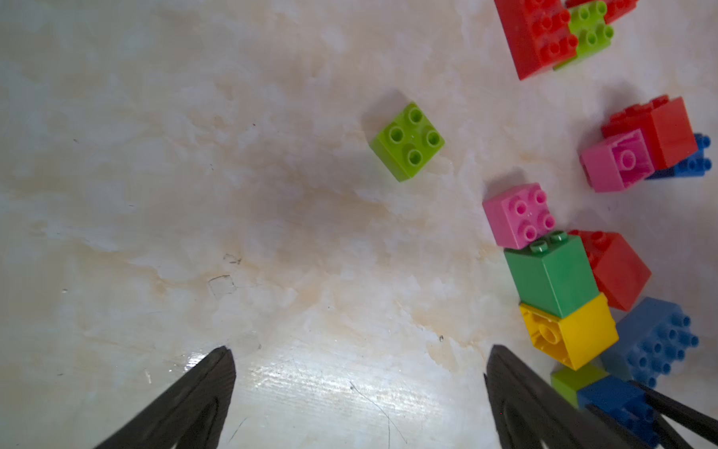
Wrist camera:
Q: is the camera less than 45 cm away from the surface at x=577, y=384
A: yes
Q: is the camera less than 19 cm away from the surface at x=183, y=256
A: yes
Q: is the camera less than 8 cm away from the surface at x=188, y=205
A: no
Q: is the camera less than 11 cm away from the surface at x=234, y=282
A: no
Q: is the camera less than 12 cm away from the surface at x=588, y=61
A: no
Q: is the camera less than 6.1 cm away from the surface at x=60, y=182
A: no
